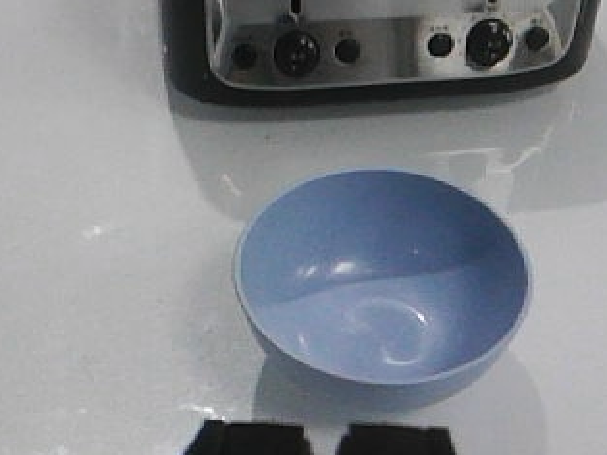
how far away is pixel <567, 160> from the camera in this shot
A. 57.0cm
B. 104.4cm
A
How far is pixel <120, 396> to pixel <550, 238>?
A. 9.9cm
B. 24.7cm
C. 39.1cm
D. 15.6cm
B
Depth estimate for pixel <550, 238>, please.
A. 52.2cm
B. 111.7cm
A
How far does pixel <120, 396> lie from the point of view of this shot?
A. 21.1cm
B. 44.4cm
B
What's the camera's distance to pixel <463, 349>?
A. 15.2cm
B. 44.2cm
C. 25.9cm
B
